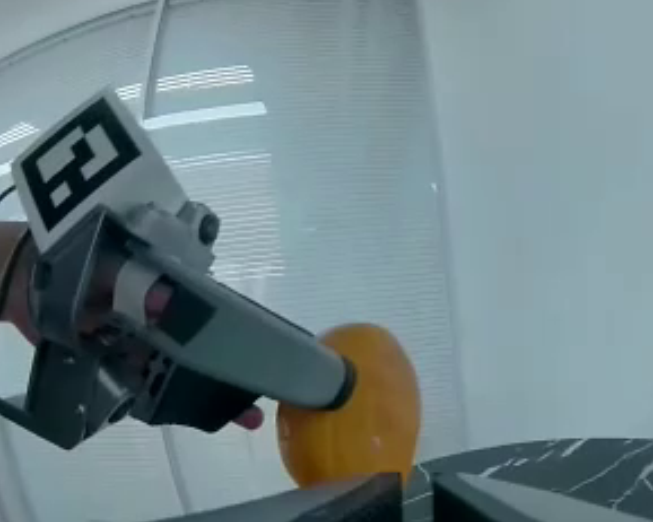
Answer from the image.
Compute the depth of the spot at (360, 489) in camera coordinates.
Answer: 8.6 centimetres.
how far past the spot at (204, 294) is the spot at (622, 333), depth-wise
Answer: 41.1 centimetres.
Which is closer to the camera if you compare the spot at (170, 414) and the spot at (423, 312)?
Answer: The spot at (170, 414).
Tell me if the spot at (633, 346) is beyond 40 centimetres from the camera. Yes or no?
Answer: Yes.
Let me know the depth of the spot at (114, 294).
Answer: 14.2 centimetres.
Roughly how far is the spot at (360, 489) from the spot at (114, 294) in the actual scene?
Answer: 12.5 centimetres.
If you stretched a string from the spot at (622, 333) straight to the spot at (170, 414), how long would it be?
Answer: 80.7 centimetres.
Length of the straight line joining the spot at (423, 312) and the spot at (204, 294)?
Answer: 114.5 centimetres.
